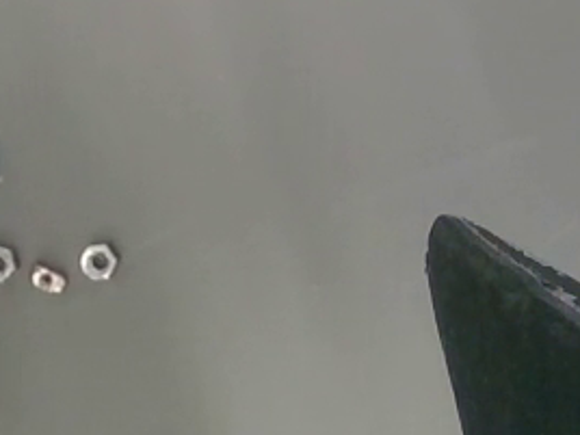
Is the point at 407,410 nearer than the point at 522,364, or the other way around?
the point at 522,364

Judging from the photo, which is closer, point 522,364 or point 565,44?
point 522,364

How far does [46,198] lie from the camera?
33.1 centimetres

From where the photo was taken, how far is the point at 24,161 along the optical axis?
33.1cm

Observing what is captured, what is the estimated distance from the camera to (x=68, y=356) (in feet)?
1.09

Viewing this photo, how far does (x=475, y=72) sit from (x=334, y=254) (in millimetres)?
85

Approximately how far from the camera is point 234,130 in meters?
0.32

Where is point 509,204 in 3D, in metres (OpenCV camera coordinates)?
(0.078, -0.006, 0.317)

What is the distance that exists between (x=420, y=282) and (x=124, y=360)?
0.381 feet

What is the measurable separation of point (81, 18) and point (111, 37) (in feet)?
0.05

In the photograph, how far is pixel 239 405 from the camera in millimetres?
328

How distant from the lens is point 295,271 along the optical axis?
32.4 cm

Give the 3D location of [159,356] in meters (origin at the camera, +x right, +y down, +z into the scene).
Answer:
(-0.051, 0.053, 0.330)

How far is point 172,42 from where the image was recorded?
325mm

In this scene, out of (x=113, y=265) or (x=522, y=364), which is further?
(x=113, y=265)

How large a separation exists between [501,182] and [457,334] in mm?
186

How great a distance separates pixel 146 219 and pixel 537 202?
5.70 inches

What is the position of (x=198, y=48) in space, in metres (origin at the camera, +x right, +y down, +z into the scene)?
(-0.036, -0.066, 0.324)

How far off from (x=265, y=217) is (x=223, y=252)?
0.067 ft

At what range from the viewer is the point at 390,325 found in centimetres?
32.2

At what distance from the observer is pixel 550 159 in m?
0.32
